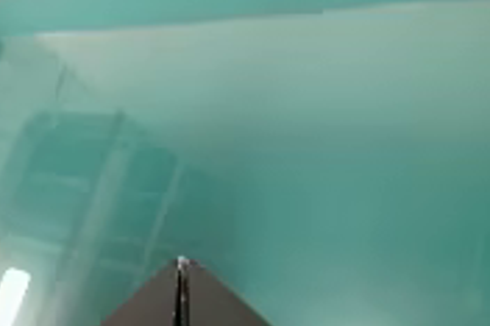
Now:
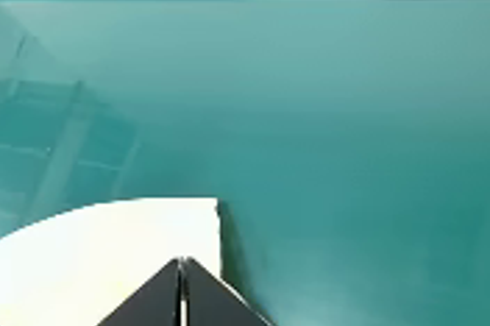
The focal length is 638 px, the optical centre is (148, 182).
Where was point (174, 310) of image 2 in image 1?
on the gripper
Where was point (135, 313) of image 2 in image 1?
on the gripper
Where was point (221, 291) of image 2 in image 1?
on the gripper
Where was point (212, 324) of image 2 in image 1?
on the gripper
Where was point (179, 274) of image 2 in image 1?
on the gripper
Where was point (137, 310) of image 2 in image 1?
on the gripper
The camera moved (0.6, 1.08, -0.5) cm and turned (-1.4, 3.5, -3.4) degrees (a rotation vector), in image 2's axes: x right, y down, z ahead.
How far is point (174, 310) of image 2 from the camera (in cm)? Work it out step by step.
Match in image 1: it moves with the camera, so can't triangulate
Depth: about 13.2 cm
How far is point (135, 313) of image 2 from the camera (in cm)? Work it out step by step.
Match in image 1: it moves with the camera, so can't triangulate
Depth: about 13.0 cm
